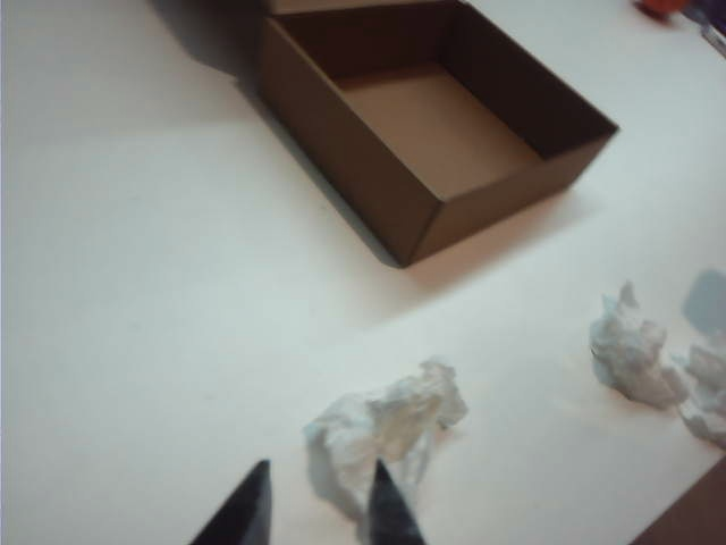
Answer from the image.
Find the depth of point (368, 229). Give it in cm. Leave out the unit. 34.1
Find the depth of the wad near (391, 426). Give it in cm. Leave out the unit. 23.7
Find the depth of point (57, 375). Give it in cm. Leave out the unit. 23.0
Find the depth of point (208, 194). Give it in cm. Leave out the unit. 31.8
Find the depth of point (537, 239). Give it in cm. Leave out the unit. 38.8
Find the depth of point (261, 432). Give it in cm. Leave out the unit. 24.2
